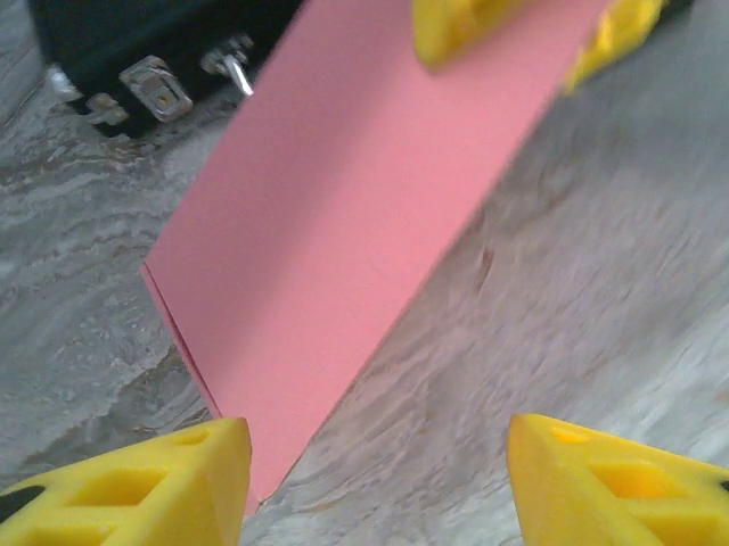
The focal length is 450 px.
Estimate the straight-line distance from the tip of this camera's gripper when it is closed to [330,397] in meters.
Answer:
0.05

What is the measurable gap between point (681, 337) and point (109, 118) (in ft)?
1.13

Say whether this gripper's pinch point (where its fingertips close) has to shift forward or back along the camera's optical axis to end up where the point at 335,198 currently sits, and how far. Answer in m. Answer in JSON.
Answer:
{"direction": "forward", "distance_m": 0.071}

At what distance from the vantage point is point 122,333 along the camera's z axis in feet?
0.86

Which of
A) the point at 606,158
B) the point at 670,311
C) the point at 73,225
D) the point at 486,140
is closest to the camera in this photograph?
the point at 486,140

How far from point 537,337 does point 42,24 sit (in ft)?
1.14

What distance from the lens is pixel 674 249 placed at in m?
0.21

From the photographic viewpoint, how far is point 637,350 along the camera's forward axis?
0.652 ft

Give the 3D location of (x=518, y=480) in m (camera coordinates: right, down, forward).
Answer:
(0.029, 0.041, 0.087)

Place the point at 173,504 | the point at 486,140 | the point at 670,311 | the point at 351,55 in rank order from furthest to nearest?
1. the point at 670,311
2. the point at 351,55
3. the point at 486,140
4. the point at 173,504

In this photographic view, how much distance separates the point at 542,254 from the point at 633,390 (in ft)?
0.24

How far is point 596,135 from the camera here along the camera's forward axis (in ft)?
0.79

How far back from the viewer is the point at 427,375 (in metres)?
0.21

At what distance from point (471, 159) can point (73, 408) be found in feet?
0.84

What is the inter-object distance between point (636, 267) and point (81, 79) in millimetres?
320

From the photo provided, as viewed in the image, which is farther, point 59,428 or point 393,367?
point 59,428

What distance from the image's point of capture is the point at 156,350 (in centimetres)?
25.2

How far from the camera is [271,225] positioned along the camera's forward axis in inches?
7.26

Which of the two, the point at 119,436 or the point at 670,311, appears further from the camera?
the point at 119,436

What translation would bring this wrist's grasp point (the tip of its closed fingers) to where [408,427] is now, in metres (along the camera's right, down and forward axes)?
(0.017, 0.037, 0.116)

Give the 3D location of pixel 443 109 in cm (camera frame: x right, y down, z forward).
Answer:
(2.4, -5.2, 14.3)

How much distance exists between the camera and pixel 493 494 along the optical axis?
0.19 metres

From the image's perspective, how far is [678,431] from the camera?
7.27 inches

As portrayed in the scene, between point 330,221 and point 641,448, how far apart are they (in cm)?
11.8

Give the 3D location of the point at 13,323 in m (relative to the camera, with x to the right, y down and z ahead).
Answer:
(-0.228, 0.032, 0.283)

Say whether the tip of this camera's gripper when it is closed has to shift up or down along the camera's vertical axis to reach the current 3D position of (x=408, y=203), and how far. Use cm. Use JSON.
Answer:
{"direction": "up", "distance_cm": 5.8}
